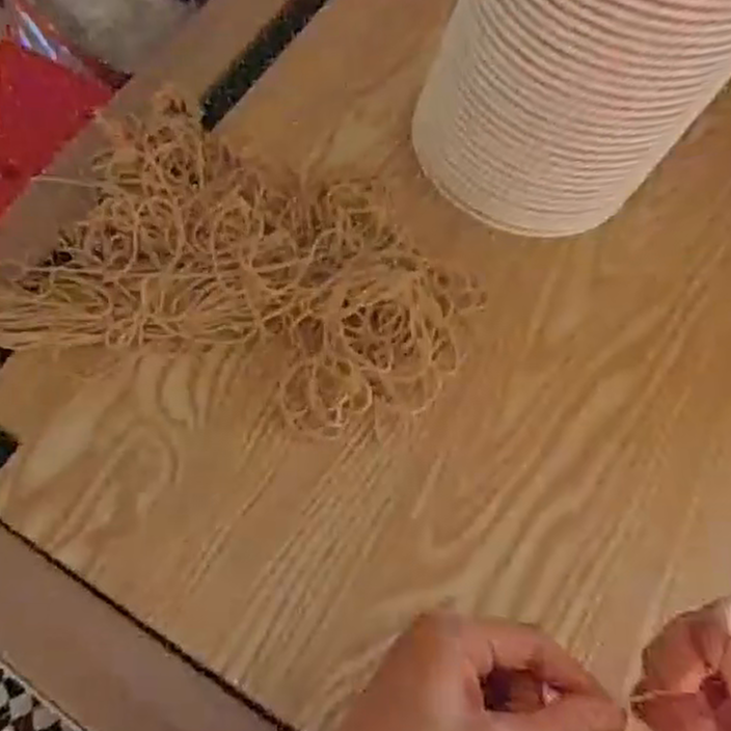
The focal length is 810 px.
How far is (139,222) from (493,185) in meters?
0.236

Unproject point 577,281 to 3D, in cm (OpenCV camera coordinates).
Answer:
(13.9, -5.7, 57.0)

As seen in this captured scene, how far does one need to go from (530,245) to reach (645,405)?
0.125 m

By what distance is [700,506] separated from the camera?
1.700 feet

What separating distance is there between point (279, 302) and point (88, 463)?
0.482 ft

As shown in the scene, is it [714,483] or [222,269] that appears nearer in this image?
[222,269]

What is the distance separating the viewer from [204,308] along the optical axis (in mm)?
475

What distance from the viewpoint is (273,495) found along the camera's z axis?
465 mm

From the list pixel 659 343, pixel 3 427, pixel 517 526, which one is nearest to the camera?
pixel 3 427

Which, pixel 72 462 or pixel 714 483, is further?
pixel 714 483

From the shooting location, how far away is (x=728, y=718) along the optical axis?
31.8 cm

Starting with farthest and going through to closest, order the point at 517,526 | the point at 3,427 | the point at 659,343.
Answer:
1. the point at 659,343
2. the point at 517,526
3. the point at 3,427

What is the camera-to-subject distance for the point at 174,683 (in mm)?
417

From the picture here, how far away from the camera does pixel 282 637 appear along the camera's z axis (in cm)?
43.6

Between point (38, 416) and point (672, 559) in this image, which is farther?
point (672, 559)

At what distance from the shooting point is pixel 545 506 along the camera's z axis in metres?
0.501

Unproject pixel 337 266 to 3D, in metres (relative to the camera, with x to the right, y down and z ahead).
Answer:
(-0.018, -0.062, 0.500)

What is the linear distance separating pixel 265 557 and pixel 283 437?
0.069 m

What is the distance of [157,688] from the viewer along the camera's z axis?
0.416 metres

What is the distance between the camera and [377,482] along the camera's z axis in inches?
18.95

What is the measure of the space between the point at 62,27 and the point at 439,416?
2.206 ft

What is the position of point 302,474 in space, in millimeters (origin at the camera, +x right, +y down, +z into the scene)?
(-38, 62, 472)

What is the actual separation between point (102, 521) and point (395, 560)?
16.5 centimetres
